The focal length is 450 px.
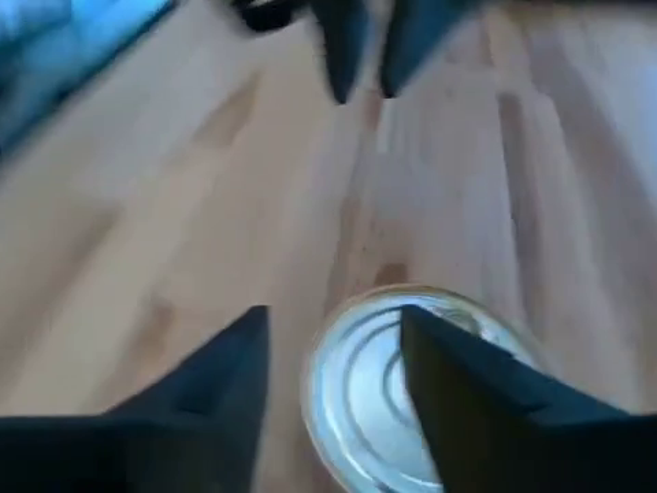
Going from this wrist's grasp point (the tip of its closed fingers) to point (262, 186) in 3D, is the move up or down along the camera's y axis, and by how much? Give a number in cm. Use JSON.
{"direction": "up", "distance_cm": 5.6}

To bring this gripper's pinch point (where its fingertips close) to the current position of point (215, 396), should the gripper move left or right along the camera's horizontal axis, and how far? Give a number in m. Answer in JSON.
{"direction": "left", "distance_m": 0.020}

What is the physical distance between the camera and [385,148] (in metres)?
0.309

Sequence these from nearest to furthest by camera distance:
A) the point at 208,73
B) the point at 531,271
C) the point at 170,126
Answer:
1. the point at 531,271
2. the point at 170,126
3. the point at 208,73

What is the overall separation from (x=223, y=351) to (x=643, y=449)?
2.35 inches

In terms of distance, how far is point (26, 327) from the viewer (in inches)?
7.91

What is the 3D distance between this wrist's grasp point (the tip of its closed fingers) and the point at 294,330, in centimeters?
10.3

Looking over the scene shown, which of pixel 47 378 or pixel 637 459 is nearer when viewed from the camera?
pixel 637 459

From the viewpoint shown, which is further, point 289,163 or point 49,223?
point 289,163

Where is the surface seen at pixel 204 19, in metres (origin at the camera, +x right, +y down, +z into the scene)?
(-0.128, -0.234, 0.449)

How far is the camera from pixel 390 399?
18.8 centimetres

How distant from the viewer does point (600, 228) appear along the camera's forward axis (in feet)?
0.870

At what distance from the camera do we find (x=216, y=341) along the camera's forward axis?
0.083 m

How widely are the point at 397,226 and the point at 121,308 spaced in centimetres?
15.4

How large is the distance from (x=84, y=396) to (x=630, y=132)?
0.386 meters

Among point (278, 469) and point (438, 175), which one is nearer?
point (278, 469)

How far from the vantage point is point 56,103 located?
1.090ft

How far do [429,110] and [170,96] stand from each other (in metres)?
0.203

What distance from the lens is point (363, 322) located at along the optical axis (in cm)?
21.3

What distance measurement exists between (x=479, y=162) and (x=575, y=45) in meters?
0.229

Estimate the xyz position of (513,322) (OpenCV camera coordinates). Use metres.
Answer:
(0.088, 0.036, 0.218)

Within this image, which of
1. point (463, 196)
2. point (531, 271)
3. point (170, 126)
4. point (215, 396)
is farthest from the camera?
point (170, 126)

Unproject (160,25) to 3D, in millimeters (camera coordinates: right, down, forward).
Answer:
(-170, -224, 438)

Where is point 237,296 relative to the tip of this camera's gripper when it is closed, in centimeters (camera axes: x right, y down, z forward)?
(-4.9, 0.6, 11.0)

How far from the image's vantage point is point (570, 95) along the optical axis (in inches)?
14.46

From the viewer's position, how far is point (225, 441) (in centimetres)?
6.5

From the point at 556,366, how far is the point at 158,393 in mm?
191
